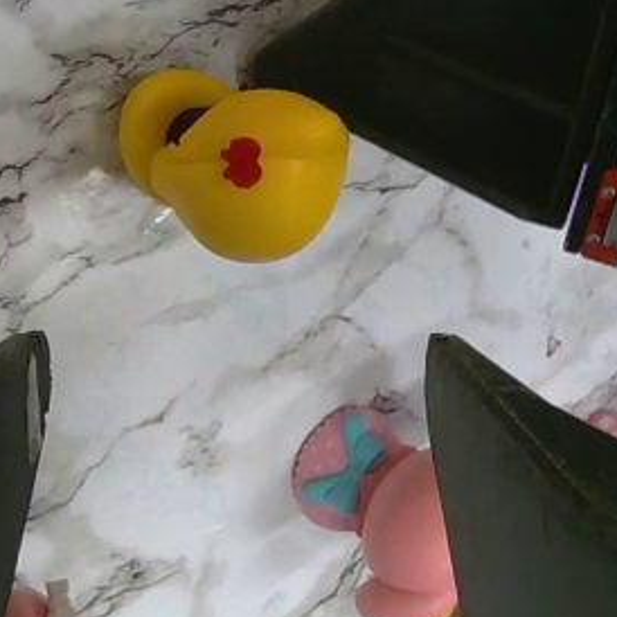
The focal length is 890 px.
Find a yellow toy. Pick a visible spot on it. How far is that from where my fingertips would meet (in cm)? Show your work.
Where the fingertips would meet: pixel (233, 356), depth ≈ 14.9 cm
Yellow toy: pixel (248, 165), depth ≈ 16.8 cm
Forward = object depth - fingertip depth = 16.8 - 14.9 = 1.9 cm
Right of the fingertips ≈ 0.2 cm
Down from the fingertips ≈ -3.4 cm
Distance = √(forward² + right² + down²) = √(1.9² + 0.2² + (-3.4)²) = 3.9 cm
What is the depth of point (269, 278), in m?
0.238
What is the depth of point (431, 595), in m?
0.227
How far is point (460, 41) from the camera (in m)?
0.173
